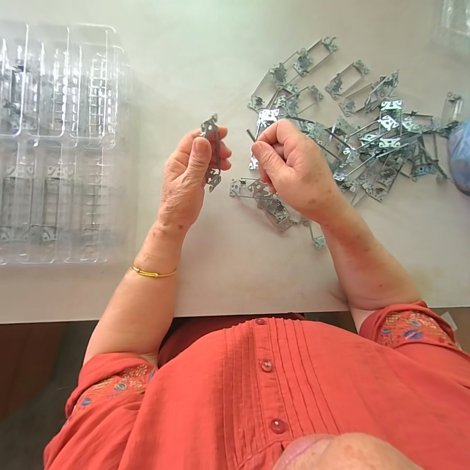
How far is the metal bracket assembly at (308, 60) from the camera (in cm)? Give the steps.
Opposite edges: (295, 71), (336, 37)
Real size ≈ 10.6 cm
Size in pixels = √((336 − 295)² + (71 − 37)²) = 53 px
Focal length ≈ 220 px
Depth = focal length × real size ÷ size in pixels = 220 × 10.6 ÷ 53 = 44.0 cm
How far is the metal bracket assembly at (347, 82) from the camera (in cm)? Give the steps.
Opposite edges: (329, 94), (364, 63)
Real size ≈ 9.4 cm
Size in pixels = √((364 − 329)² + (94 − 63)²) = 47 px
Depth = focal length × real size ÷ size in pixels = 220 × 9.4 ÷ 47 = 44.0 cm
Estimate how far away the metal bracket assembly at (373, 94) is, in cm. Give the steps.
Opposite edges: (340, 109), (399, 76)
Real size ≈ 13.6 cm
Size in pixels = √((399 − 340)² + (109 − 76)²) = 68 px
Depth = focal length × real size ÷ size in pixels = 220 × 13.6 ÷ 68 = 44.0 cm
